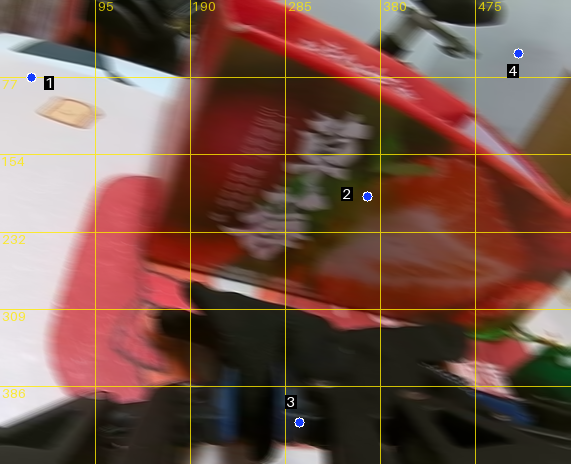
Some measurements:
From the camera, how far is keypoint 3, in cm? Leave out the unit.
9.7
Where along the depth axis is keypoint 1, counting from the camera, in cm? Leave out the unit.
31.3
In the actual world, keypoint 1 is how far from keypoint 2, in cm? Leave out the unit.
31.5
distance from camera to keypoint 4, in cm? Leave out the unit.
81.9
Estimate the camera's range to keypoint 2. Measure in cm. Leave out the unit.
20.8
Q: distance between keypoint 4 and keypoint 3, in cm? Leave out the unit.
102.5
